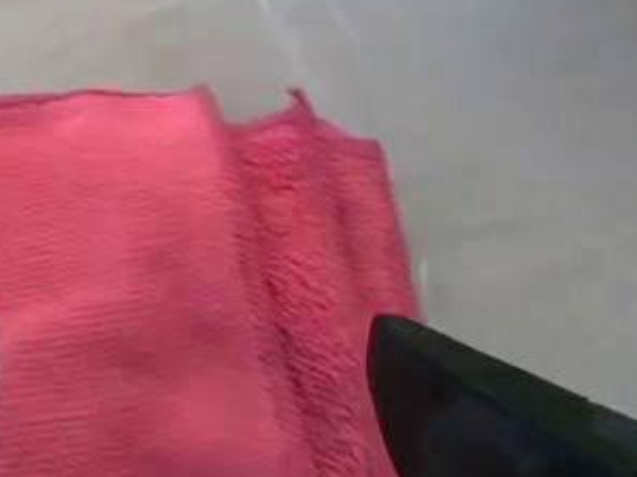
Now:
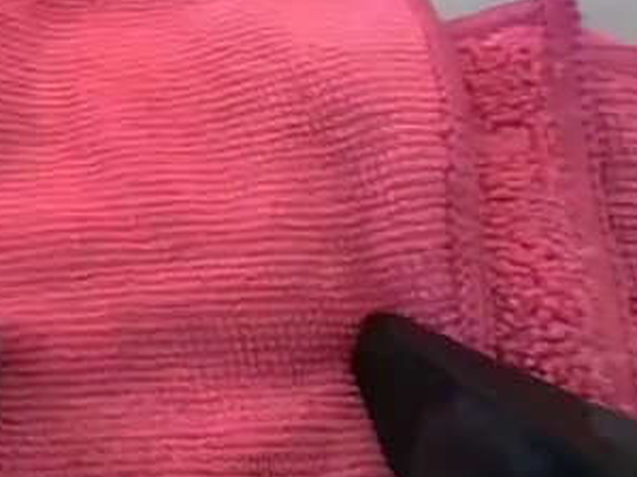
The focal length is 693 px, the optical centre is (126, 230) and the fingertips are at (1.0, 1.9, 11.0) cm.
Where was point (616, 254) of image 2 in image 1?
[349, 267]
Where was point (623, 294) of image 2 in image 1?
[354, 291]
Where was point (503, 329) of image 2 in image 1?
[286, 316]
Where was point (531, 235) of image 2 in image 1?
[297, 255]
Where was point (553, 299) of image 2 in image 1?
[314, 294]
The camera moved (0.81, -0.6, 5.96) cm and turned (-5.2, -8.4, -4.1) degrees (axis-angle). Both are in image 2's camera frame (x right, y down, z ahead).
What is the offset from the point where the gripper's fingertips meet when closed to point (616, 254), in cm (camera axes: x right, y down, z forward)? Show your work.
Match in image 1: (349, 267)
Lens distortion: small
With the camera's turn undone = (349, 267) rotated by (5.2, 8.4, 4.1) degrees = (466, 225)
Disparity in x = 466 - 616 = -150 px
Pixels from centre = 466 - 126 = 340 px
Depth = (focal length · move right - pixels from centre · move ahead) / disparity = (693 · 0.81 - 340 · 5.96) / (-150) = (561.33 - 2026.4) / (-150) = -1465.07 / (-150) = 9.8 cm
Right of the camera = (x - centre x) · depth / focal length = (616 - 126) · 9.8 / 693 = 6.9 cm
Down from the camera = (y - centre y) · depth / focal length = (254 - 230) · 9.8 / 693 = 0.3 cm
From the fingertips = (right, down, depth) - fingertips = (6.9, 0.3, 9.8) - (1.0, 1.9, 11.0) = (5.9, -1.6, -1.2) cm
If I closed now, would that point be between the fingertips? no
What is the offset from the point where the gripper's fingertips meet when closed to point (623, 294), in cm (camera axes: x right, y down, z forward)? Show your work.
Match in image 1: (354, 291)
Lens distortion: small
With the camera's turn undone = (354, 291) rotated by (5.2, 8.4, 4.1) degrees = (469, 251)
Disparity in x = 469 - 623 = -154 px
Pixels from centre = 469 - 126 = 343 px
Depth = (focal length · move right - pixels from centre · move ahead) / disparity = (693 · 0.81 - 343 · 5.96) / (-154) = (561.33 - 2044.28) / (-154) = -1482.95 / (-154) = 9.6 cm
Right of the camera = (x - centre x) · depth / focal length = (623 - 126) · 9.6 / 693 = 6.9 cm
Down from the camera = (y - centre y) · depth / focal length = (294 - 230) · 9.6 / 693 = 0.9 cm
From the fingertips = (right, down, depth) - fingertips = (6.9, 0.9, 9.6) - (1.0, 1.9, 11.0) = (5.9, -1.0, -1.4) cm
If I closed now, would that point be between the fingertips? no
